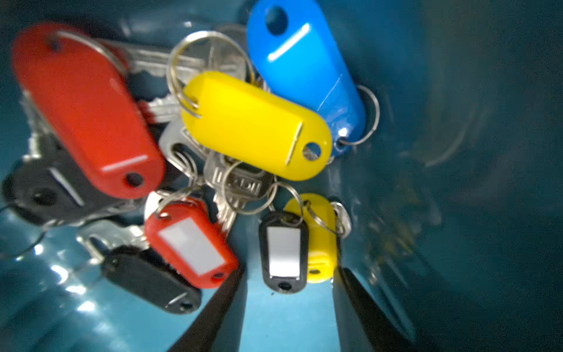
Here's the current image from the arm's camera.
Which one is farther, camera-wise: the box floor at (274, 320) or the small yellow tag at (320, 240)? Answer: the box floor
Given the spot at pixel (75, 149) and the spot at pixel (99, 307), return the one closer to the camera. Answer: the spot at pixel (75, 149)
whats closer to the camera the spot at pixel (213, 233) or the spot at pixel (80, 152) Answer: the spot at pixel (80, 152)
Along the viewing direction, how far away is the black tag at (283, 253)? [inches] No need to be exact. Write numbers in words. Answer: three inches
From the camera, how far is the spot at pixel (61, 65)? [inches] No need to be exact. Write numbers in words. Answer: two inches
